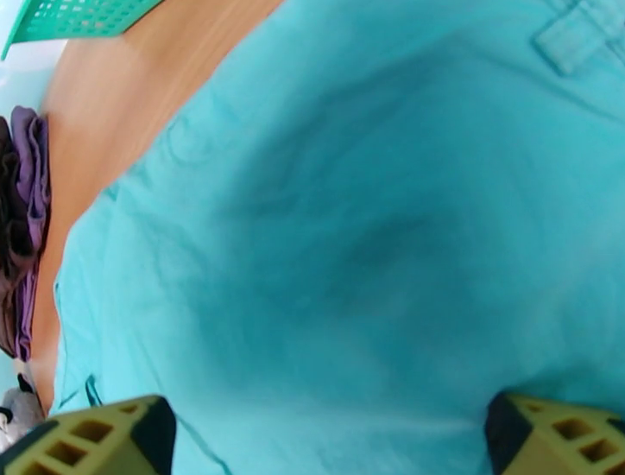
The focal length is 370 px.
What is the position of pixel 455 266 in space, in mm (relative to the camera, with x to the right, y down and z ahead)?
(39, 8, 95)

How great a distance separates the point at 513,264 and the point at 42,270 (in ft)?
1.411

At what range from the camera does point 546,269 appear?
0.081m

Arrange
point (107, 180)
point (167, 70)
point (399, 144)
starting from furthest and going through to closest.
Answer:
point (107, 180) → point (167, 70) → point (399, 144)

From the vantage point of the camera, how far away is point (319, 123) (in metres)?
0.114

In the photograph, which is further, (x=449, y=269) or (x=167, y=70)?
(x=167, y=70)

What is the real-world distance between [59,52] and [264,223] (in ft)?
1.685

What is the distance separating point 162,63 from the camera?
188 millimetres

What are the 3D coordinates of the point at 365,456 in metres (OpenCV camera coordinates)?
(0.017, 0.074, 0.106)

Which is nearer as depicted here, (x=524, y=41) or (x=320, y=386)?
(x=524, y=41)

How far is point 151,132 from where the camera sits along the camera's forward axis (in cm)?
18.7

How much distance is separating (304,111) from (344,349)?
0.256ft

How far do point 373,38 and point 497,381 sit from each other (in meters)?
0.111

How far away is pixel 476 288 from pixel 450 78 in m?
0.061

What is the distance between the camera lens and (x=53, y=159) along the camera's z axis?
0.995 feet

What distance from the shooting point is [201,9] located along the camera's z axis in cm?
17.2

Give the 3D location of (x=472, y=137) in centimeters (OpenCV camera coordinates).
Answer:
(4.4, -2.8, 9.1)

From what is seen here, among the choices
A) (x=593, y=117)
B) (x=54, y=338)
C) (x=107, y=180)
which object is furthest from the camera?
(x=54, y=338)

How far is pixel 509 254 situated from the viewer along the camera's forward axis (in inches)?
3.39

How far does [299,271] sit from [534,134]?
3.33 inches

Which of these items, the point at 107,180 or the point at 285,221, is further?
the point at 107,180

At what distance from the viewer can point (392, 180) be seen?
0.104 metres

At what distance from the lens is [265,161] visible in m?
0.123
